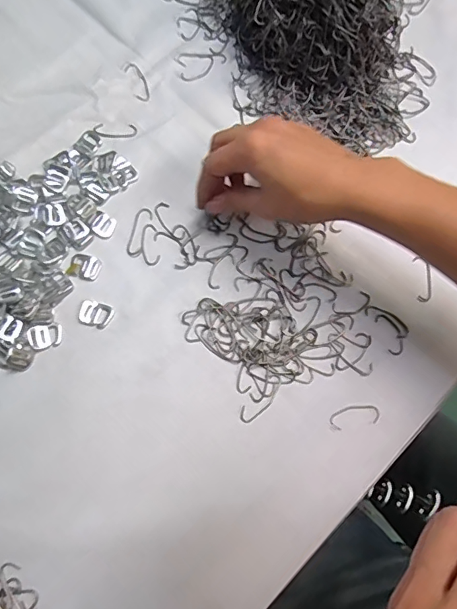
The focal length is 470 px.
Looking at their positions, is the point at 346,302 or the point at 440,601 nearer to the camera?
the point at 440,601

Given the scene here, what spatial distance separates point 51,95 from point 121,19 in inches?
4.28

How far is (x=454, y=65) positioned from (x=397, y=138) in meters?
0.101

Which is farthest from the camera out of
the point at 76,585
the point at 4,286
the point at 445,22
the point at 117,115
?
the point at 445,22

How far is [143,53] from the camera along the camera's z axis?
0.437 m

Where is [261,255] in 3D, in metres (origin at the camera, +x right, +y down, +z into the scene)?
(0.027, -0.039, 0.380)

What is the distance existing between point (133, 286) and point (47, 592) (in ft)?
0.703

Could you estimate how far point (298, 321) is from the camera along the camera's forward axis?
0.362 m

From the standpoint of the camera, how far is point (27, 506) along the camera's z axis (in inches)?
12.07

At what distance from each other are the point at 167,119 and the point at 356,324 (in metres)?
0.243

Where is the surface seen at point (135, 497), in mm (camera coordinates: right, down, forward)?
(-62, 128, 310)

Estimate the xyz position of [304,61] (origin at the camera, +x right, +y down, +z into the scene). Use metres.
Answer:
(0.066, -0.210, 0.404)

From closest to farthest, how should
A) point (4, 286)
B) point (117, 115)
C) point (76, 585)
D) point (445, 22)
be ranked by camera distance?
point (76, 585) < point (4, 286) < point (117, 115) < point (445, 22)

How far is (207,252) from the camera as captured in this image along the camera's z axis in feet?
1.242

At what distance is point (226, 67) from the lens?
17.16 inches

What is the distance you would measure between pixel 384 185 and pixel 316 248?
0.348 ft

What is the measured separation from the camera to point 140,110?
1.371 feet

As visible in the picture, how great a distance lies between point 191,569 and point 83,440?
0.359 ft

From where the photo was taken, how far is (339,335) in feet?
1.184

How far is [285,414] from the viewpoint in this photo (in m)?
0.341

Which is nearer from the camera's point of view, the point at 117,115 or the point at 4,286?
the point at 4,286

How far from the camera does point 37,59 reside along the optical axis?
0.425 meters

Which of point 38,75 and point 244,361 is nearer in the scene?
point 244,361
